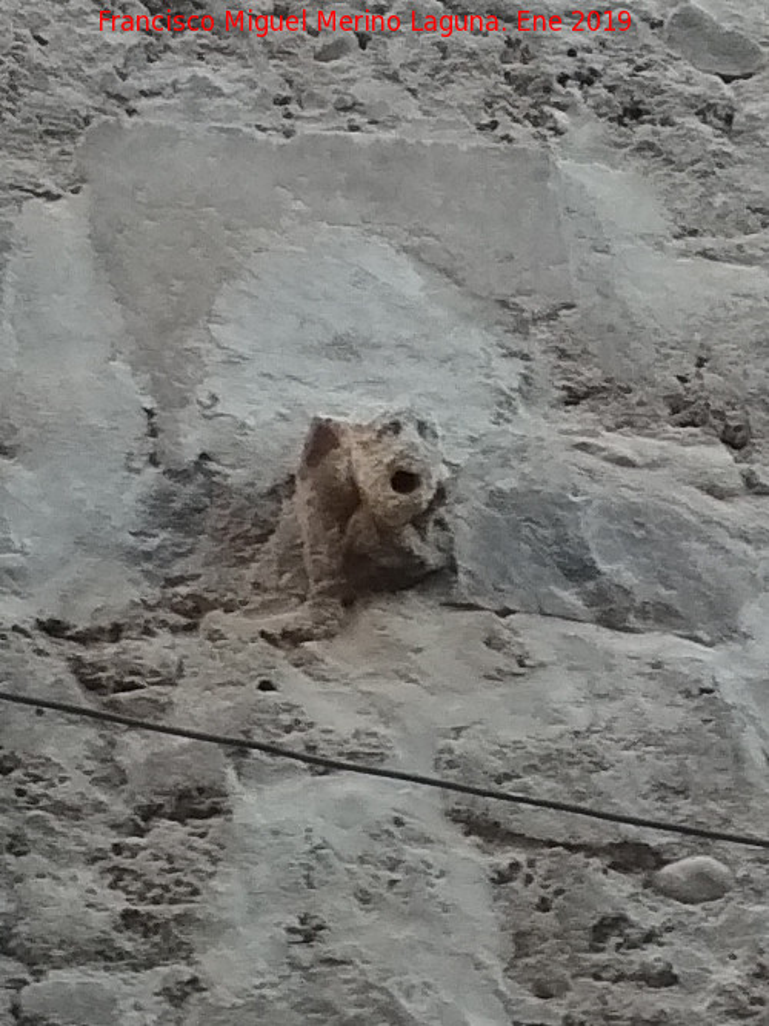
* **the eroded stone carving located at (357, 520) width across (m):** 0.19
* **the small stone chip located at (694, 880) length (m):** 0.09
* **the eroded stone carving located at (357, 520) measured length (m):** 0.31
* **the eroded stone carving located at (357, 520) depth value (m):** 2.62
